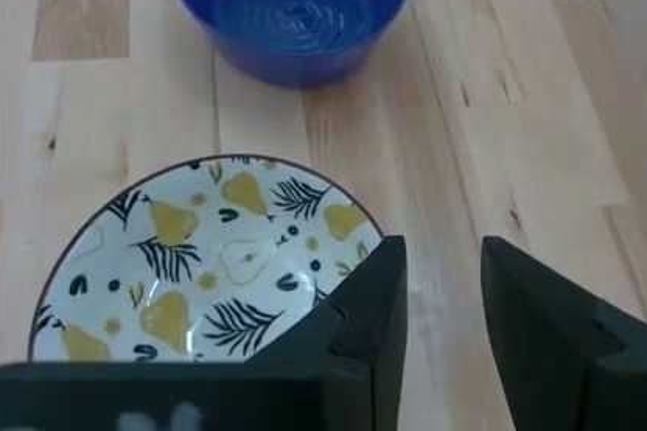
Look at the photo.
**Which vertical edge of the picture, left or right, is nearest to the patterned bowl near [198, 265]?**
left

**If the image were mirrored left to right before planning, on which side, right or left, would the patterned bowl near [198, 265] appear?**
right

